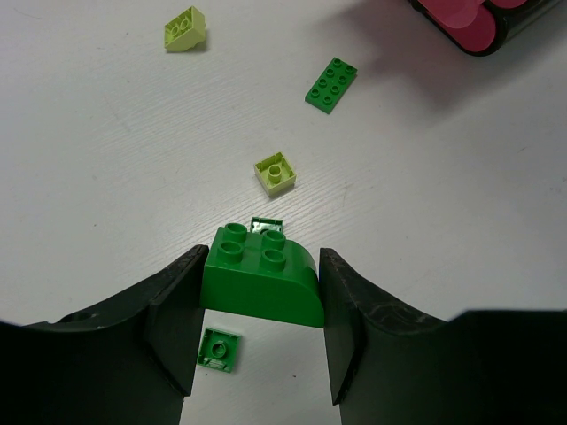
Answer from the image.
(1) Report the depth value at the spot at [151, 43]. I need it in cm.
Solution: It's about 41.1cm away.
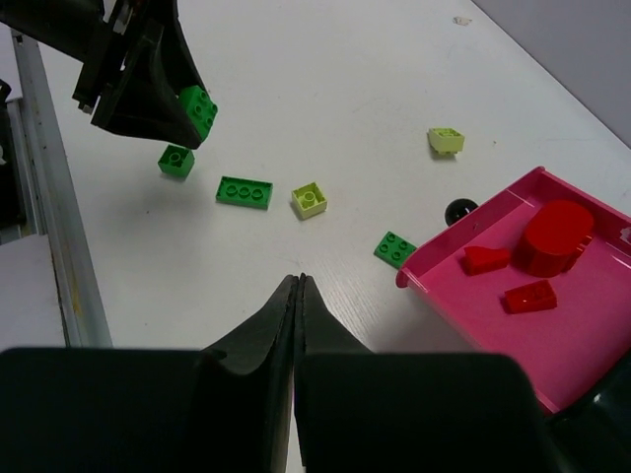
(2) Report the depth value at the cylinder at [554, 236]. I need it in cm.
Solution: It's about 29.7cm away.
